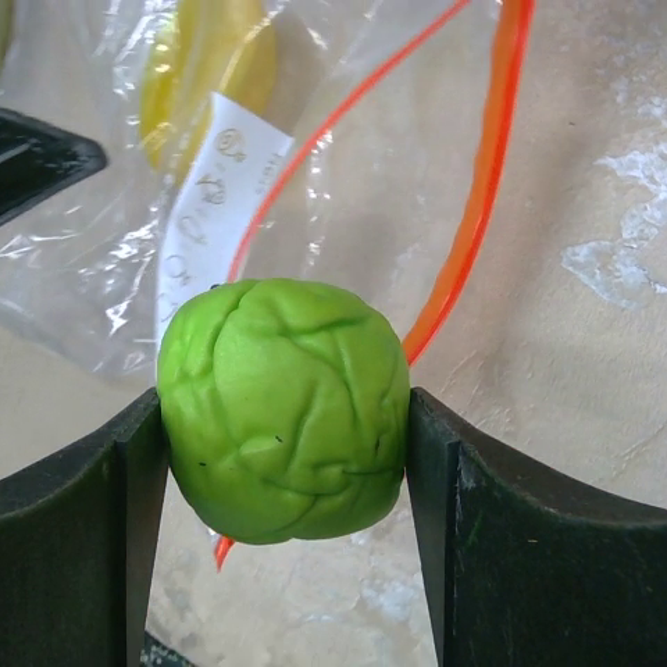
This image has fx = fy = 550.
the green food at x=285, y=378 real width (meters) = 0.057
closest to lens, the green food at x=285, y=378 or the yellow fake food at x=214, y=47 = green food
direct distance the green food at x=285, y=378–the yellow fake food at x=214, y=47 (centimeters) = 19.5
